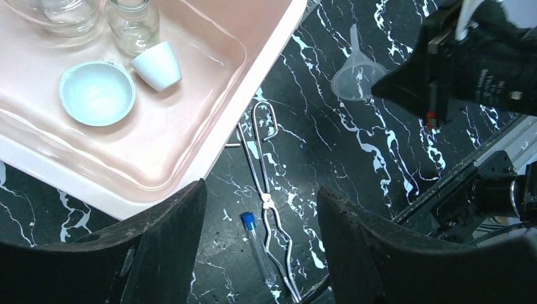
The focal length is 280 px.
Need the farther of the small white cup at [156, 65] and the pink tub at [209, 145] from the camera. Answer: The small white cup
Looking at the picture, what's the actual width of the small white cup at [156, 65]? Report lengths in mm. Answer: 40 mm
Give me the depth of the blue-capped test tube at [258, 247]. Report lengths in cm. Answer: 30.9 cm
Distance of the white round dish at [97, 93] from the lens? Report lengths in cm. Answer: 26.8 cm
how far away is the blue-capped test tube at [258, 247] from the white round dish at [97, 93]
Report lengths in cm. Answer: 23.3 cm
